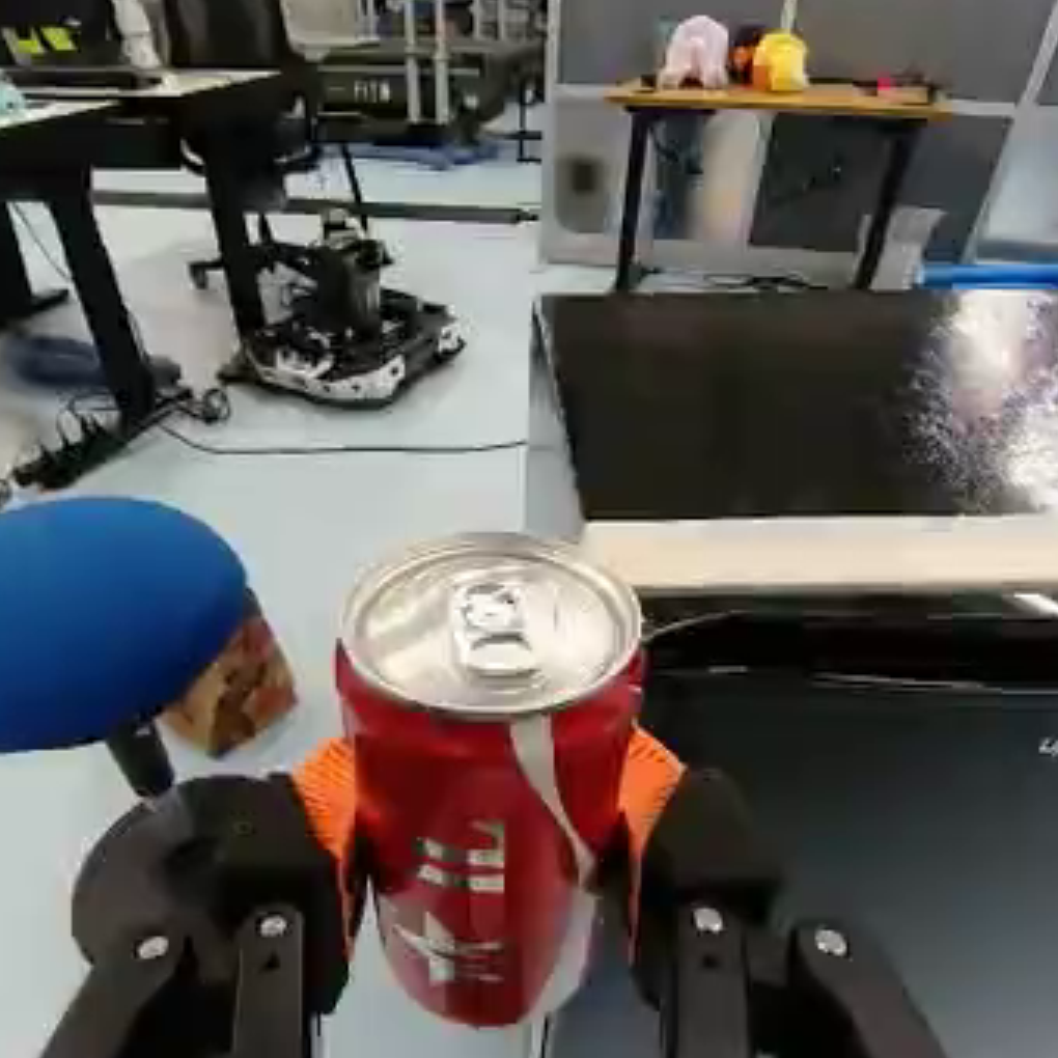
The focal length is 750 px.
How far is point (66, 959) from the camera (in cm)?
96.5
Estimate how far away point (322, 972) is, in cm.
13.6
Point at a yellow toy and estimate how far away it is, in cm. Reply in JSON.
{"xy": [782, 63], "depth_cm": 231.8}
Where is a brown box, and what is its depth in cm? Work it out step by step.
Position in the image: (238, 692)
Endpoints: (199, 749), (278, 641)
Apparent span = √((278 − 199)² + (749 − 641)²) = 134 px
Real span ≈ 22.7 cm
Depth = focal length × real span ÷ apparent span = 750 × 22.7 ÷ 134 = 127.1 cm
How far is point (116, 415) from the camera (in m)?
2.014
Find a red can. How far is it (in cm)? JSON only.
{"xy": [471, 773], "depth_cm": 12.7}
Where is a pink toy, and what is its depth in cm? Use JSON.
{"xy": [695, 51], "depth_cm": 240.9}
